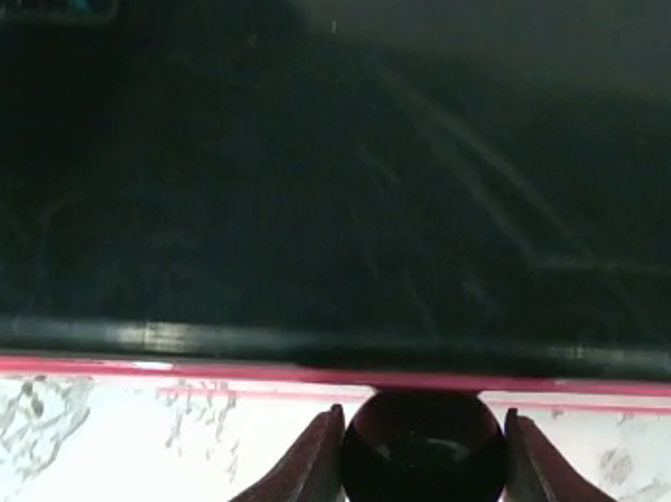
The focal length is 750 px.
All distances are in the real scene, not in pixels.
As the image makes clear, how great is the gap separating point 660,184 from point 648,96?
1.6 cm

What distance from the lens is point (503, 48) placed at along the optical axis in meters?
0.12

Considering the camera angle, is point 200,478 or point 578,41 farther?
point 200,478

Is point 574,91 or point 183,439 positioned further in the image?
point 183,439

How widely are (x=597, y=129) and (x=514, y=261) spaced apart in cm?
2.6

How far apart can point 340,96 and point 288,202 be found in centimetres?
1.9

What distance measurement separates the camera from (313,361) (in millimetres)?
111

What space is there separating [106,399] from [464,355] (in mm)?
219

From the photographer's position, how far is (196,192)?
116mm

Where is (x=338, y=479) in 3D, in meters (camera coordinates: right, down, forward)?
(0.000, 0.040, 0.130)

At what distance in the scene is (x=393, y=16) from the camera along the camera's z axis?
12.7 cm

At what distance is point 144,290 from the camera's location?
0.11 m

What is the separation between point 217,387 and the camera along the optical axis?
0.951 ft

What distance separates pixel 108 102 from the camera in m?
0.12

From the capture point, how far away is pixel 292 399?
0.955ft

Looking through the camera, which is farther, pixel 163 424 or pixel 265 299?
pixel 163 424

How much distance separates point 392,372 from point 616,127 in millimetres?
53

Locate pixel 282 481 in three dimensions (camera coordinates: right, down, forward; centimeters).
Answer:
(-0.7, 3.3, 10.6)

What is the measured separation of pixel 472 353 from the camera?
0.11 m

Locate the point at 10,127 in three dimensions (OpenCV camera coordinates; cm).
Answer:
(-4.8, -1.8, 12.0)

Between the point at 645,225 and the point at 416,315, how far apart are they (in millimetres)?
38
